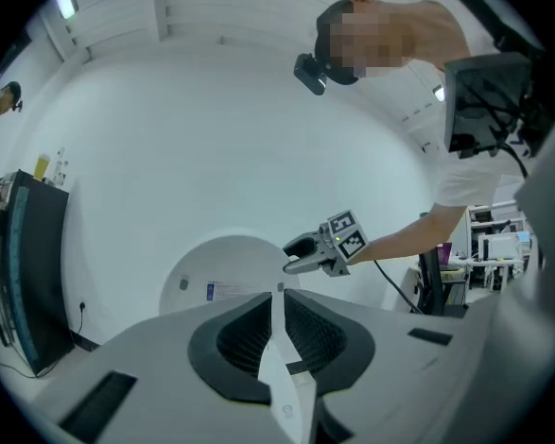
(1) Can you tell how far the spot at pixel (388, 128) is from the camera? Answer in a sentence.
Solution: The depth at the spot at pixel (388, 128) is 1.382 m.
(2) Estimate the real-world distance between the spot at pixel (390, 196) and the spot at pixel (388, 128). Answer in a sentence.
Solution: The vector from the spot at pixel (390, 196) to the spot at pixel (388, 128) has a length of 1.053 m.
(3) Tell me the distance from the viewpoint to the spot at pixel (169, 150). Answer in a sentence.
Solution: The camera is separated from the spot at pixel (169, 150) by 0.649 m.
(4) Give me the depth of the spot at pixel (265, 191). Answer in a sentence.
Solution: The spot at pixel (265, 191) sits 0.788 m from the camera.
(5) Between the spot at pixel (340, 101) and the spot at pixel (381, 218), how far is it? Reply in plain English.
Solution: Straight-line distance, the spot at pixel (381, 218) to the spot at pixel (340, 101): 1.243 m.
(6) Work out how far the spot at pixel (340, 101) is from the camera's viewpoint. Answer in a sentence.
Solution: From the viewpoint of this photo, the spot at pixel (340, 101) is 1.147 m away.
